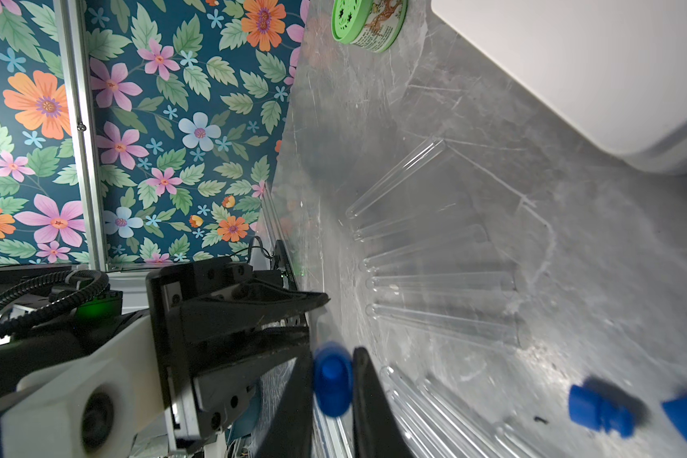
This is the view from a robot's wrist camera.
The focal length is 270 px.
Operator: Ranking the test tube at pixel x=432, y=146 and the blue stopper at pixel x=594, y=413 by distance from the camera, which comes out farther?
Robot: The test tube is more distant.
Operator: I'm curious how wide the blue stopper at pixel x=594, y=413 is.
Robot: 0.5 in
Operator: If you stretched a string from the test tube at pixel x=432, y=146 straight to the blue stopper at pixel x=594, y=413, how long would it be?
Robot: Straight line: 6.9 in.
